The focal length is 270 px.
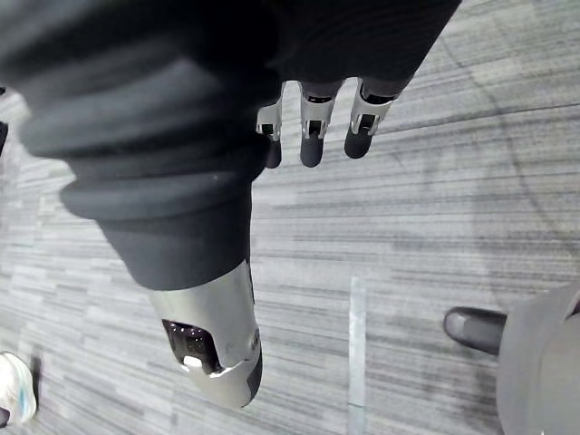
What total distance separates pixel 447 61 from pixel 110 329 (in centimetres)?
125.3

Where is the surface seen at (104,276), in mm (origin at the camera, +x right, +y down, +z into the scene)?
(-657, 182, 1006)

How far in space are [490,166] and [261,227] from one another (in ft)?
1.686

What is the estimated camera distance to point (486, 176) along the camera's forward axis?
1.720 feet

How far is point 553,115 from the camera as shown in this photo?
1.592 ft

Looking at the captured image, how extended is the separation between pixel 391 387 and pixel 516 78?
650mm

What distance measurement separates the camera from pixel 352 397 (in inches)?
22.51

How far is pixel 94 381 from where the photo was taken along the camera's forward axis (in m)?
0.970

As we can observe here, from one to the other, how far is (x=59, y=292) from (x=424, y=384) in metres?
1.371

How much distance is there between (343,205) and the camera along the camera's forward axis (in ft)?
2.093

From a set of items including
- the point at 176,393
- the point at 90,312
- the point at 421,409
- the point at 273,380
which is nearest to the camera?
the point at 421,409

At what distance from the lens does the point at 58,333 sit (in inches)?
44.25

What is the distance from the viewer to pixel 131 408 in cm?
86.0

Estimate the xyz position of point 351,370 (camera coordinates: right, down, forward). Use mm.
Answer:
(146, 304, 581)

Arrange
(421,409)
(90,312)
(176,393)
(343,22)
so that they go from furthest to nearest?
(90,312) > (176,393) > (421,409) > (343,22)

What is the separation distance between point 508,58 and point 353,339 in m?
0.646

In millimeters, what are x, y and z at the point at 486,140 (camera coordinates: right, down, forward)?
(397, -171, 531)

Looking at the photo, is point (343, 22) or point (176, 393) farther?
point (176, 393)

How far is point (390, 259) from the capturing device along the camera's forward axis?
1.899ft

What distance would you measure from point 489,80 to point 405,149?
197 mm

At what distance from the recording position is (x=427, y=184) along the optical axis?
1.861 ft

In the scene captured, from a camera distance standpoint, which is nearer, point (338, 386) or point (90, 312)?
point (338, 386)

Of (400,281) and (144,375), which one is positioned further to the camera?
(144,375)
